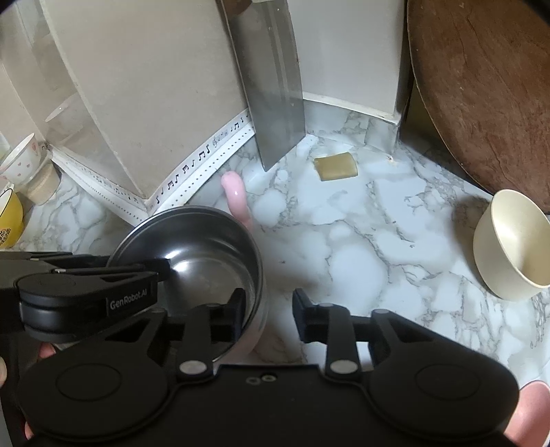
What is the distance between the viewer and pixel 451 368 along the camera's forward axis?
0.047 m

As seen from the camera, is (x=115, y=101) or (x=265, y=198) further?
(x=265, y=198)

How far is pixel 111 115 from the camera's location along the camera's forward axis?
0.465 ft

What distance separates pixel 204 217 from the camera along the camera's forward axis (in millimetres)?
180

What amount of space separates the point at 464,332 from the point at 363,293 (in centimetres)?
11.0

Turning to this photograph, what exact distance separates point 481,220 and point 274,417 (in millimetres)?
269

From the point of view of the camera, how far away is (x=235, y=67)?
0.723 feet

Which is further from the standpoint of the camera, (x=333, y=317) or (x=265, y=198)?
(x=265, y=198)

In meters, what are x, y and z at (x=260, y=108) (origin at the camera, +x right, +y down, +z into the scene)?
(-0.011, -0.136, 0.255)

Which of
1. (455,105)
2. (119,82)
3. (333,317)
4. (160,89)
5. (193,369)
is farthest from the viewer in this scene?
(455,105)

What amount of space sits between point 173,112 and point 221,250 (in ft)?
0.408

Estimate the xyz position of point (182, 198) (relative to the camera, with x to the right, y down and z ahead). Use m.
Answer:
(-0.081, -0.033, 0.224)

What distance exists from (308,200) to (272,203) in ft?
0.131

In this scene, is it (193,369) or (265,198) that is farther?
(265,198)

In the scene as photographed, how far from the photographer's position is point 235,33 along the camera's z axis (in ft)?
0.586

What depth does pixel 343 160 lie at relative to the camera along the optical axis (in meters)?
0.286

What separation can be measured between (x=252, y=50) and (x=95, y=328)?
257mm

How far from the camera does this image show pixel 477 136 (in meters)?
0.203

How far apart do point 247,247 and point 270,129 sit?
0.565ft

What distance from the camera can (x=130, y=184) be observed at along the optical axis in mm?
194

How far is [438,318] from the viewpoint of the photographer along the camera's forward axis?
0.185 metres

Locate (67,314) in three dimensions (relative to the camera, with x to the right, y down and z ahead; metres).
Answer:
(-0.085, 0.034, 0.079)

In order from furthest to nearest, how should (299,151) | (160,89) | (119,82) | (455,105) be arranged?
(299,151) → (455,105) → (160,89) → (119,82)
